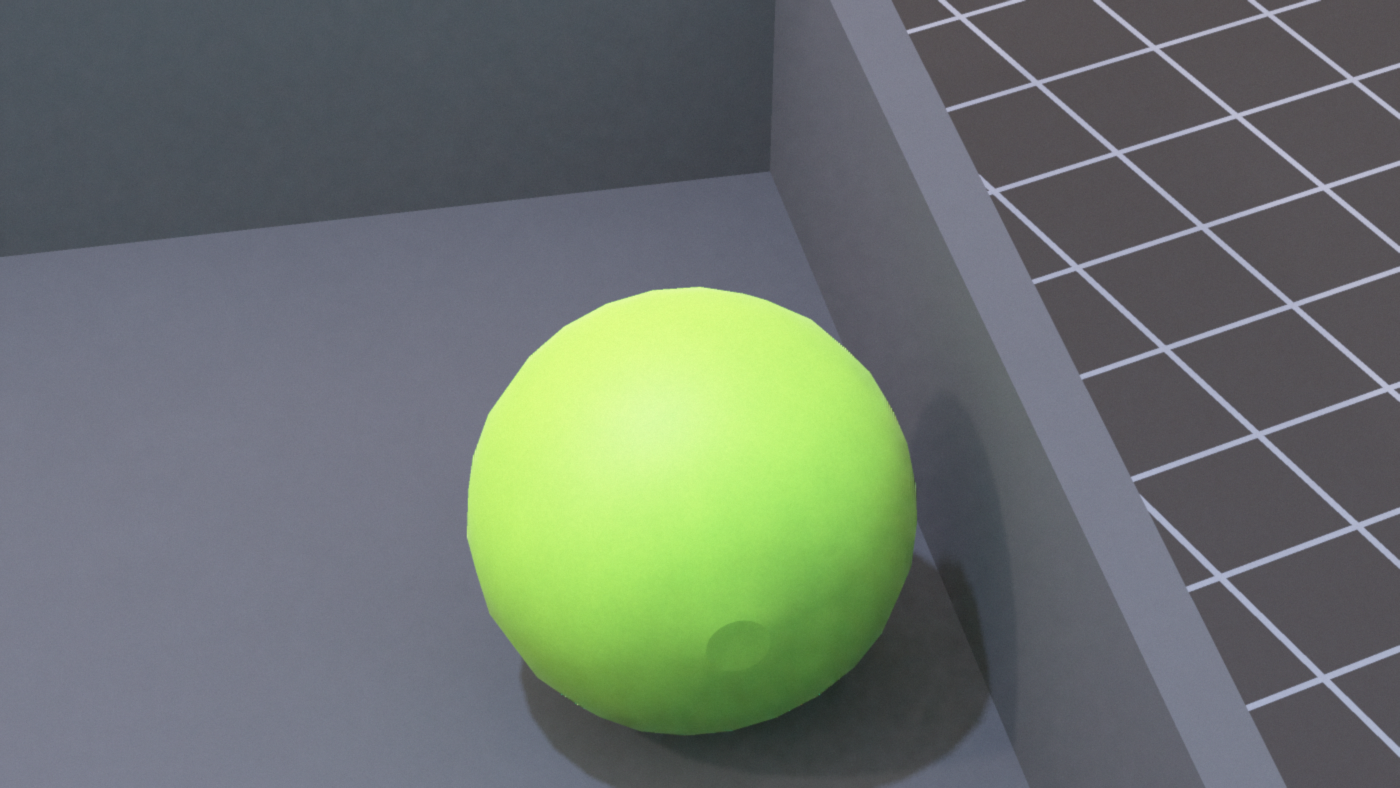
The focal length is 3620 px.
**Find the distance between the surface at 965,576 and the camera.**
689 mm

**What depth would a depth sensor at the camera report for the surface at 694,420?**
622 mm

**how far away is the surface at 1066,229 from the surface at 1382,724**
169 mm

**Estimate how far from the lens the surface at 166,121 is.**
778 mm

